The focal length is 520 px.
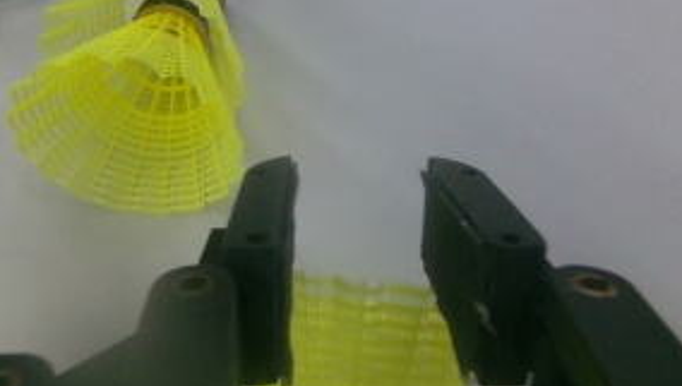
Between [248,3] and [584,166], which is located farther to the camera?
[248,3]

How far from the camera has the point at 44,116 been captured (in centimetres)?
14.8

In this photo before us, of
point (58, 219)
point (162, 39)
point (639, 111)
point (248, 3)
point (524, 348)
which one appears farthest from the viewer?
point (248, 3)

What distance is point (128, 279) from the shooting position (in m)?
0.158

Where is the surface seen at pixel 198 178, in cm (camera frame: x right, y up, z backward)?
(-4.7, 0.5, -17.0)

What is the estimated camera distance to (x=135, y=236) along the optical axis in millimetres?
165

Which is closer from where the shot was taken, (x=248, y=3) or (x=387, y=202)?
(x=387, y=202)

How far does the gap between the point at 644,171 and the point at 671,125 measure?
0.025 m

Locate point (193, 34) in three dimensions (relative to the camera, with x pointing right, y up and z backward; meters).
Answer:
(-0.048, 0.052, -0.166)

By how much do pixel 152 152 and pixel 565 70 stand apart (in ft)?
0.523

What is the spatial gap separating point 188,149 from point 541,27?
15.3cm

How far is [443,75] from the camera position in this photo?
20.4 cm

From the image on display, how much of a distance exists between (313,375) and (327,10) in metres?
0.155

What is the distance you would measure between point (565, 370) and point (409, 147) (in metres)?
0.126

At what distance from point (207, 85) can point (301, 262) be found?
0.061 m

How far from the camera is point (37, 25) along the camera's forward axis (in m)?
0.211

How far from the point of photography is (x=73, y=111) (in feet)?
0.519

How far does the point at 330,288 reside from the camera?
157 millimetres

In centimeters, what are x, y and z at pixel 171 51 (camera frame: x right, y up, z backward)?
(-4.8, 4.0, -14.4)

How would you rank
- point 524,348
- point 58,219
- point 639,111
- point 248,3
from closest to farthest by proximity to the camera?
point 524,348, point 58,219, point 639,111, point 248,3

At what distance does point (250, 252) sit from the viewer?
0.074 meters

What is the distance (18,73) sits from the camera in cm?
19.8
